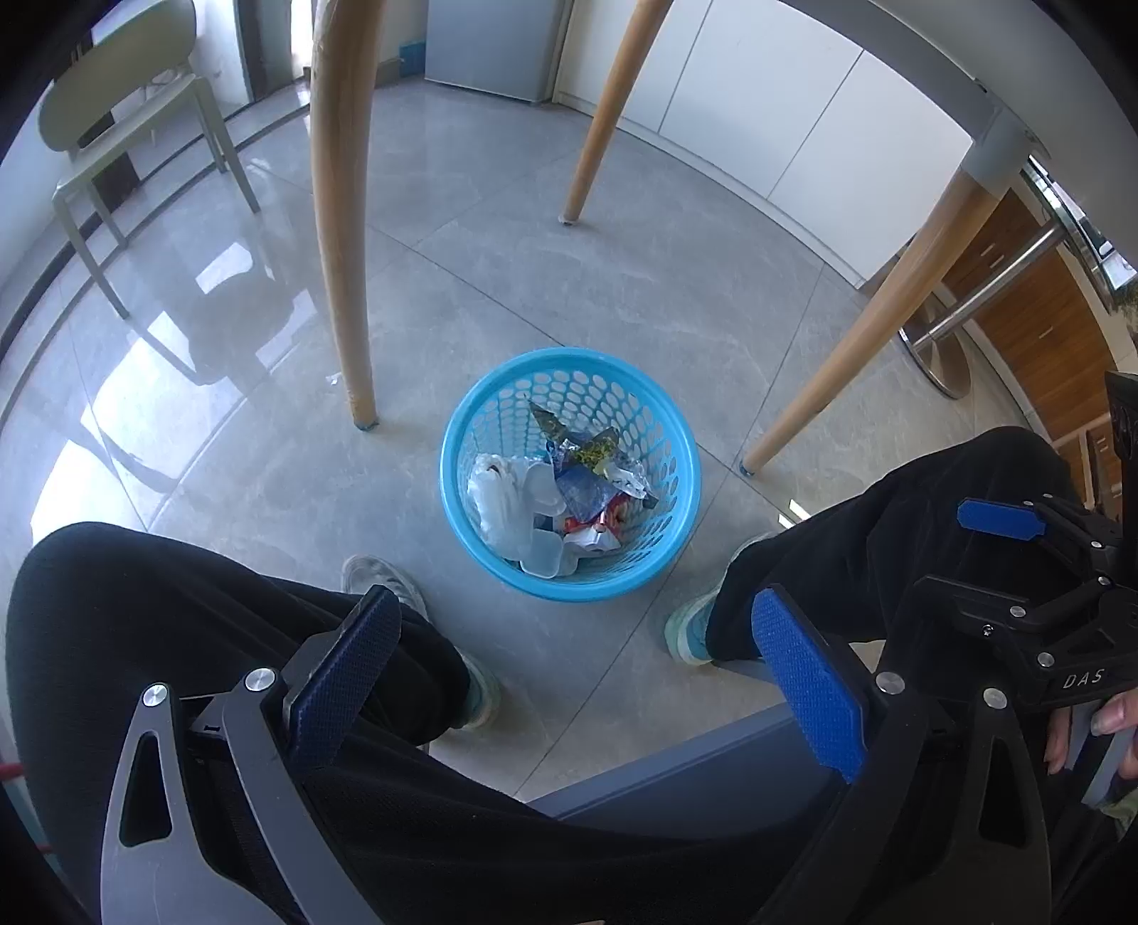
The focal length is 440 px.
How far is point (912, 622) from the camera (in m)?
0.217
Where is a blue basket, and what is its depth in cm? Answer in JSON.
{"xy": [590, 390], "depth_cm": 52.5}
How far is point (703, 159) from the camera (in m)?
1.028
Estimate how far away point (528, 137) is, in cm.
100.2
